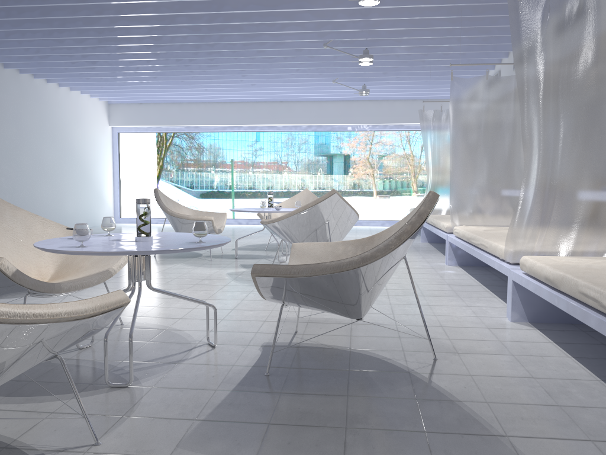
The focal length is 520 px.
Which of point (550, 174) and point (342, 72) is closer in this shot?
point (550, 174)

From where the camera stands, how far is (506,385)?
206cm

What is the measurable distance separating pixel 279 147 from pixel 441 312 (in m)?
9.34

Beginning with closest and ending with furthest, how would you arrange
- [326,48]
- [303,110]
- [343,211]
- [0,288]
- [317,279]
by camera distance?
[317,279] < [0,288] < [343,211] < [326,48] < [303,110]

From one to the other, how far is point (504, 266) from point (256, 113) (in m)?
7.91

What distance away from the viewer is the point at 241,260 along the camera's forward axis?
5.49 metres

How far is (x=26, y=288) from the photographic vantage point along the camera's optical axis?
2347 millimetres

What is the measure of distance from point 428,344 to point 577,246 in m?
1.12

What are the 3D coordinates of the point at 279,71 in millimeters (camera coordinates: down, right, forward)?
(-2315, -357, 7821)

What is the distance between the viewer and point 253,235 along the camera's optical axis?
839 cm

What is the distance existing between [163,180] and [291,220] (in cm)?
864

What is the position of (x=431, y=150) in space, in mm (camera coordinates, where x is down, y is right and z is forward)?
(-1078, 1796, 7323)

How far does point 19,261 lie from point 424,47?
5403 millimetres

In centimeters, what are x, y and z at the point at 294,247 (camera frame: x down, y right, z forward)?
(11, -5, 282)

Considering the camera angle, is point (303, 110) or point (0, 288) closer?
point (0, 288)

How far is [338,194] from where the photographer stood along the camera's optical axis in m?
4.51

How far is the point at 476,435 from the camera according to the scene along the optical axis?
164 centimetres

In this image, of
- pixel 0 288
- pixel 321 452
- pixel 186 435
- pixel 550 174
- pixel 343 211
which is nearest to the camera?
pixel 321 452

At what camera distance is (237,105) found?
10.4 metres

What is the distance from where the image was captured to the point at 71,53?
6694mm

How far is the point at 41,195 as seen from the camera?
846 cm

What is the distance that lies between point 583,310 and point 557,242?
1.08 m

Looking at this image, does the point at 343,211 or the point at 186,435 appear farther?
the point at 343,211
